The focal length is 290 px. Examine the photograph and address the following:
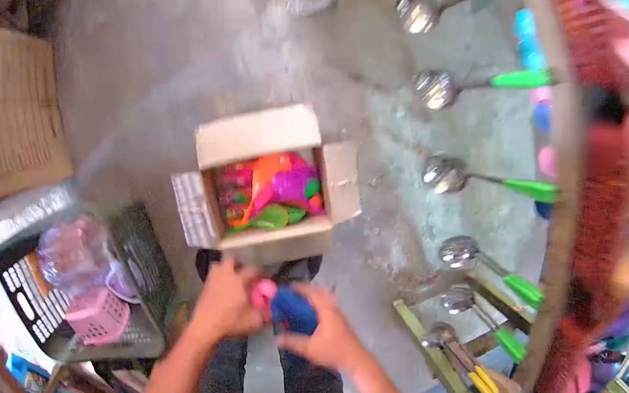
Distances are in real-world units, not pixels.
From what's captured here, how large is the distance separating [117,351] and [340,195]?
0.81 metres

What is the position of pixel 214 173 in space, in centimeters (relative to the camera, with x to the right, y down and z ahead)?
(-27.4, -6.6, 75.7)

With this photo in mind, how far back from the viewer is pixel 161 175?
2.380ft

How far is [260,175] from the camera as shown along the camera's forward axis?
74.1cm

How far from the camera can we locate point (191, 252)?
737 mm

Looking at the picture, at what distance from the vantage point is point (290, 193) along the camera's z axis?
75.7 cm

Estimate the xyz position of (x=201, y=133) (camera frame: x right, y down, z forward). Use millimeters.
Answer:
(-271, -159, 649)

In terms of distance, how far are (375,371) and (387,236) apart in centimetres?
65.7

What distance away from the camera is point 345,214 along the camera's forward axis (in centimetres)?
75.7

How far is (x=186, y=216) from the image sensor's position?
0.69m

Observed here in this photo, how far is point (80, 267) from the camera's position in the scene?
57.2 cm

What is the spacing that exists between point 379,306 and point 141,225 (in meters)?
0.85

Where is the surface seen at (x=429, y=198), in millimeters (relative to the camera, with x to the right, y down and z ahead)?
(389, -1, 919)

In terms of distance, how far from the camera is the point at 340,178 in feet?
2.43

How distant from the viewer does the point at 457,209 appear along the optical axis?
0.94 meters
